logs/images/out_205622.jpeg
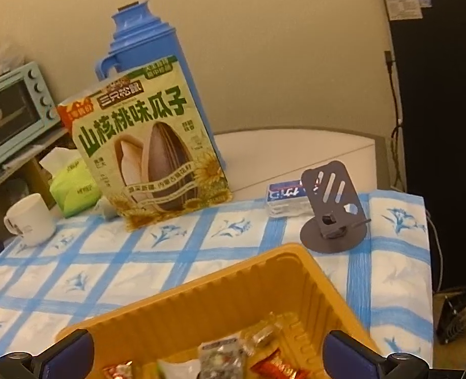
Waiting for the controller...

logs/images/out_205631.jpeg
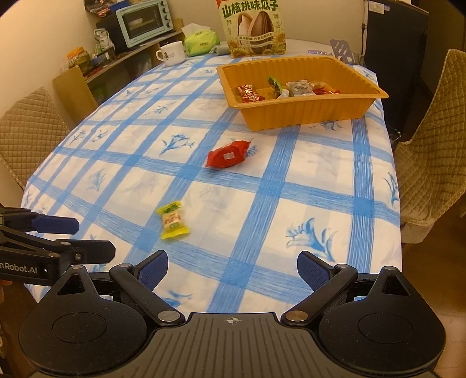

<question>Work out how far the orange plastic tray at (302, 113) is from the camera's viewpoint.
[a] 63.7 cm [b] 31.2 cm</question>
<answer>b</answer>
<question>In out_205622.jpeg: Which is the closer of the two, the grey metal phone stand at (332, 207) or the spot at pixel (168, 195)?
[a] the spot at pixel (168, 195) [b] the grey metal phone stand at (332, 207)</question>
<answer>b</answer>
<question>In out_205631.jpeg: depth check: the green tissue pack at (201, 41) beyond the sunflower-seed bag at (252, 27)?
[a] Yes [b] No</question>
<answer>a</answer>
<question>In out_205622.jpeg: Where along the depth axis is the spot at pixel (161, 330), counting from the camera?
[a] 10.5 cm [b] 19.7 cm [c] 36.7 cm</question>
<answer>c</answer>
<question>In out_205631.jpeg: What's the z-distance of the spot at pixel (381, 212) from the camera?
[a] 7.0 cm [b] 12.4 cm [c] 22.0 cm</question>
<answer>c</answer>
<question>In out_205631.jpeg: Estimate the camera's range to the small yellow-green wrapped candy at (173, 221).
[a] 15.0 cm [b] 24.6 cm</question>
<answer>b</answer>
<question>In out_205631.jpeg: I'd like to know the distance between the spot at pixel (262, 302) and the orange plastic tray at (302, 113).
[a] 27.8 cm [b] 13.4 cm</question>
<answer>a</answer>
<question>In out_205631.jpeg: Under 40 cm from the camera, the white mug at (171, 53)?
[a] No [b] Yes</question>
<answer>a</answer>
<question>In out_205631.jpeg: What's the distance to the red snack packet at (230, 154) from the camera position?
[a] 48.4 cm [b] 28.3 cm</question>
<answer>b</answer>
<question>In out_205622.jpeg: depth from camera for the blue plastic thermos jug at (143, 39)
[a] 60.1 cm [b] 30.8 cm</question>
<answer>a</answer>
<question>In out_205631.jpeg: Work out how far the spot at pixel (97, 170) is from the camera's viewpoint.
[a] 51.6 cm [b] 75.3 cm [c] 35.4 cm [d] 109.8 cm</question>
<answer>c</answer>
